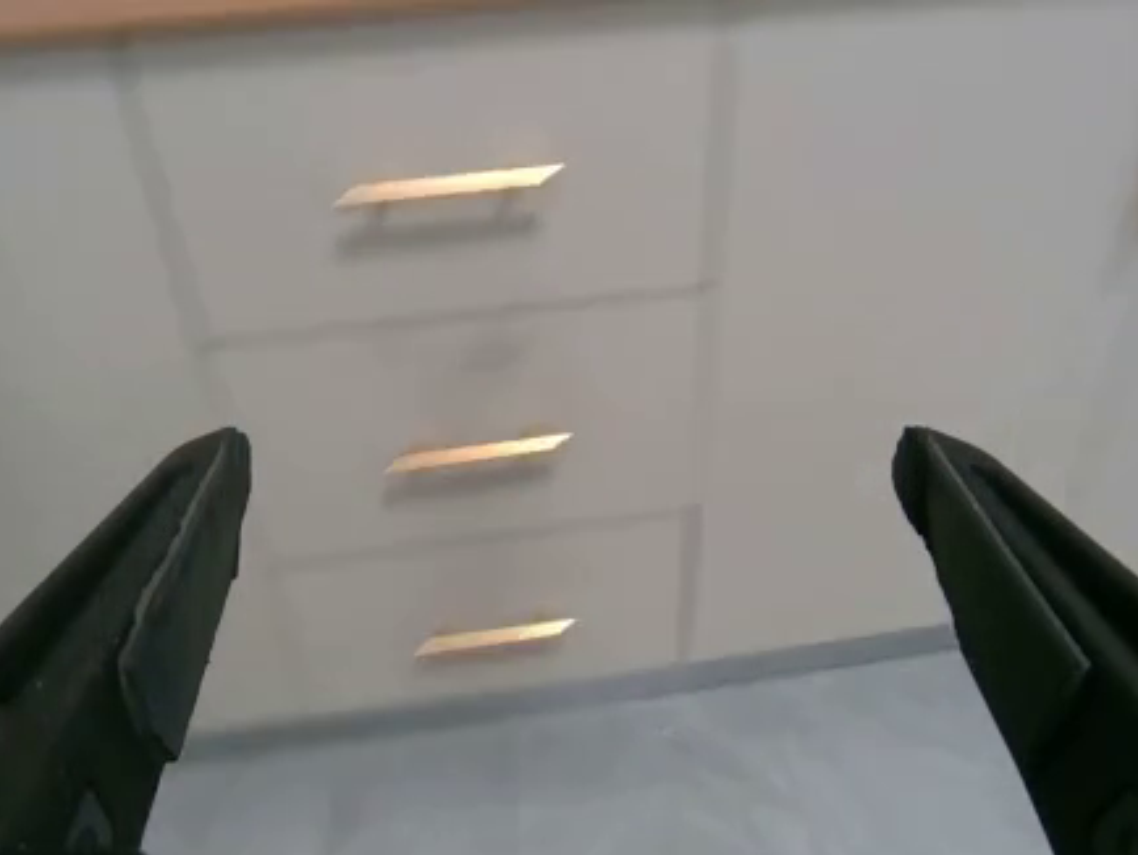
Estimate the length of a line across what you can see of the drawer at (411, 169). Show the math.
Physical size ≈ 37.6 cm
Edges: (172, 189), (705, 145)
Apparent size = √((705 − 172)² + (189 − 145)²) = 535 px
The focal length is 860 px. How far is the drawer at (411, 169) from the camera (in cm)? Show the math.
Distance = focal length × physical size ÷ apparent size = 860 × 37.6 ÷ 535 = 60.4 cm
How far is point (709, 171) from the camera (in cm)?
63.1
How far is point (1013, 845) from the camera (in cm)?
85.4
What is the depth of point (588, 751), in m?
0.962
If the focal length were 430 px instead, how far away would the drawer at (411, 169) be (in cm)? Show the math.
Distance = focal length × physical size ÷ apparent size = 430 × 37.6 ÷ 535 = 30.2 cm
